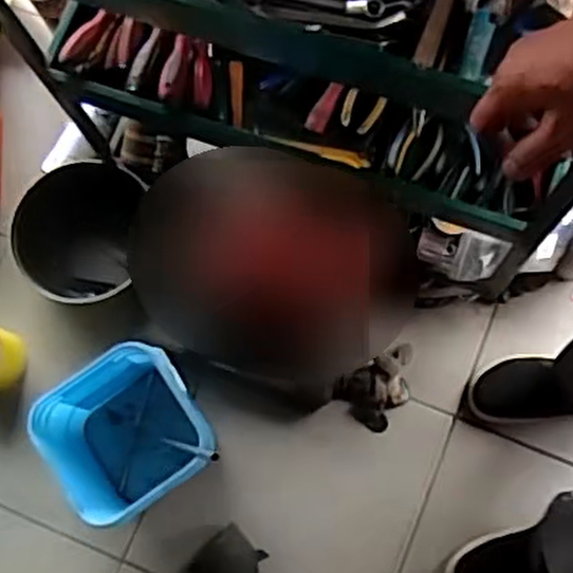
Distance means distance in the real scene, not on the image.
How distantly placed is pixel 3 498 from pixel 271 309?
1.683ft

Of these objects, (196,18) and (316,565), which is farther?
(316,565)

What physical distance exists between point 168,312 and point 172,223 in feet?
0.46

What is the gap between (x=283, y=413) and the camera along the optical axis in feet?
4.31

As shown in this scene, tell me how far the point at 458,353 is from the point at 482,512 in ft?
0.82

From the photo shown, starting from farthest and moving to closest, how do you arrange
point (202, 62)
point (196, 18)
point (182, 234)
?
point (182, 234) > point (202, 62) > point (196, 18)

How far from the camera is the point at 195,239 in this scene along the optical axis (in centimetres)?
122.0

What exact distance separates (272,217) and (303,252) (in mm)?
78

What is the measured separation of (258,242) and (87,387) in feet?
1.08

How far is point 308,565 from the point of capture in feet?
4.24

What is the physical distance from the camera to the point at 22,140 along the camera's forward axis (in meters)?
1.44

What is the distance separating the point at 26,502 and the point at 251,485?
35.4cm

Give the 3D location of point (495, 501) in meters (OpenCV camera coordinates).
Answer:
(0.330, 0.338, 1.305)

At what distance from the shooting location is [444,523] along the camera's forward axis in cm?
129.7

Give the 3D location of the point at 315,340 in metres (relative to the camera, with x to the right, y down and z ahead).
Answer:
(0.047, 0.085, 1.315)

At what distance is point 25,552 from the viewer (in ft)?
4.24

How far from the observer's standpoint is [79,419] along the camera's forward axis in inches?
50.46

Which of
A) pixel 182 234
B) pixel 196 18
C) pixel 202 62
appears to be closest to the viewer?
pixel 196 18

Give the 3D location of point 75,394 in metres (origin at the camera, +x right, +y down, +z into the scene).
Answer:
(-0.308, 0.157, 1.222)

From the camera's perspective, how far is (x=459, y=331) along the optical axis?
1327 millimetres

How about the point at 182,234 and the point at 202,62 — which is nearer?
the point at 202,62

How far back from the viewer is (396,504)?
1301 mm

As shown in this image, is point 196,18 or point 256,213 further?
point 256,213
